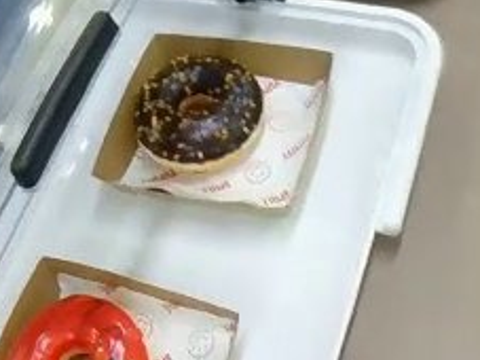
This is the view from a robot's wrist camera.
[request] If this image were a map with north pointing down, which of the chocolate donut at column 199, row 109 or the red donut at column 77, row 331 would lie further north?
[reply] the red donut
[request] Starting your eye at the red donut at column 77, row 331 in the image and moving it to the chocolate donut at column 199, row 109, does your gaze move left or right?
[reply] right
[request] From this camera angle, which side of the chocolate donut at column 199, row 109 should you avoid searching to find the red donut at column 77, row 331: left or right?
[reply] right
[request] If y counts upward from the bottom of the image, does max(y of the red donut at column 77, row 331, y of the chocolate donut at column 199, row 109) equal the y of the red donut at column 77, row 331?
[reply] no
